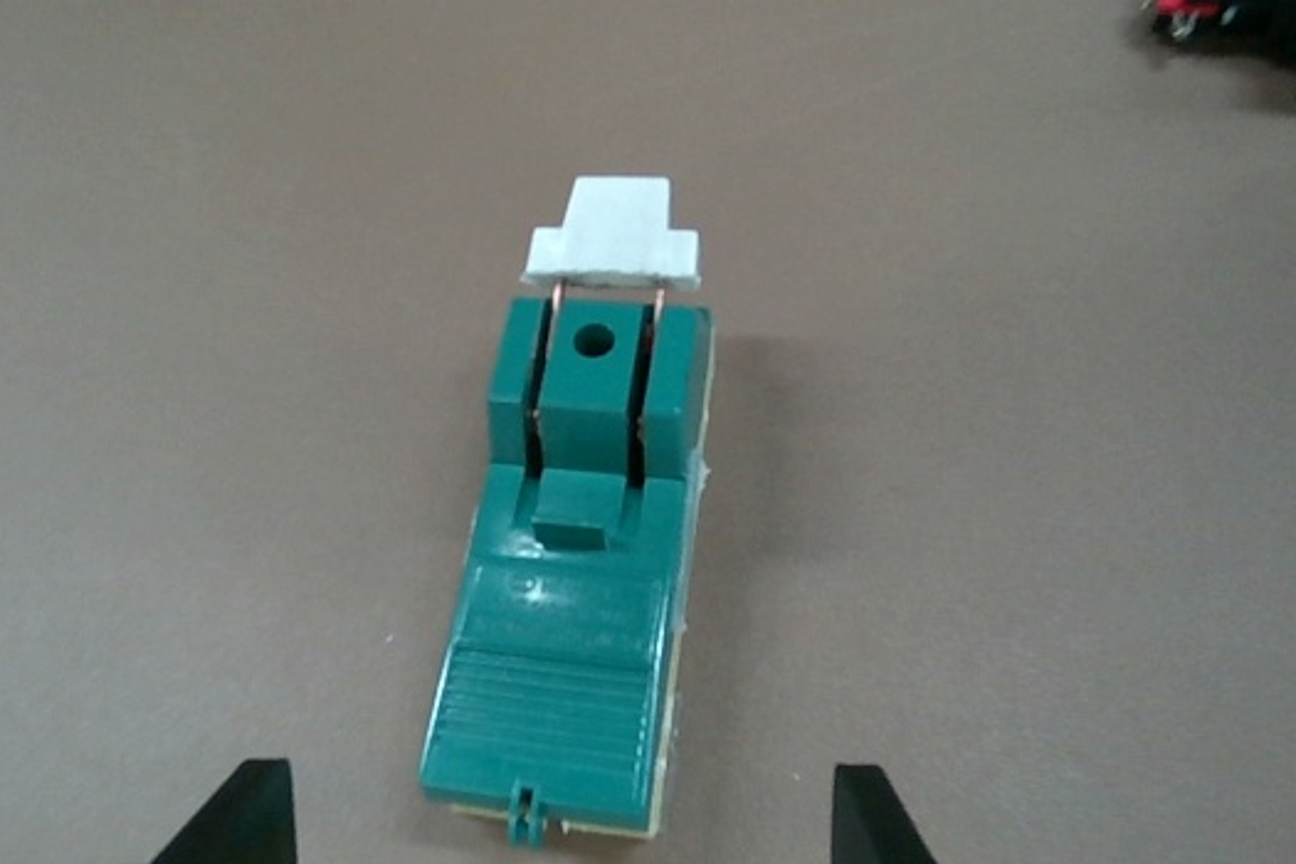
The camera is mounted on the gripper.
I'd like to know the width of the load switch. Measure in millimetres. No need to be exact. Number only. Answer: 45
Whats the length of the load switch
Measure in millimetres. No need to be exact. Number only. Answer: 141
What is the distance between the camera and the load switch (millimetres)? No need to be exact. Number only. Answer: 193
